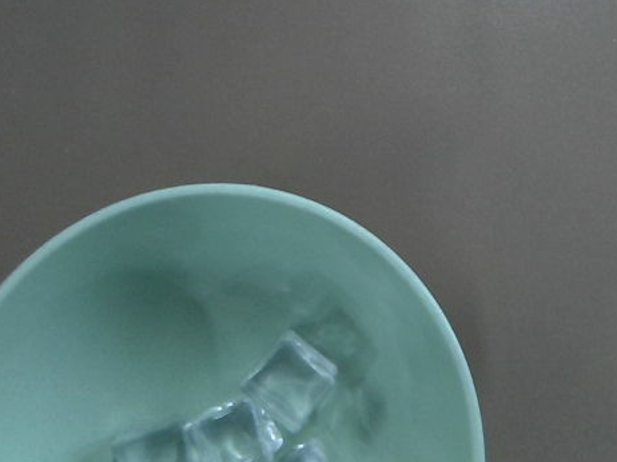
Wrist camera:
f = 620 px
The ice seen at (293, 382) is roughly 0.022 meters across.
The ice seen at (293, 382) appears at a camera distance of 0.201 meters.
The ice seen at (293, 382) and the bowl seen at (135, 322) sit about 0.054 meters from each other.
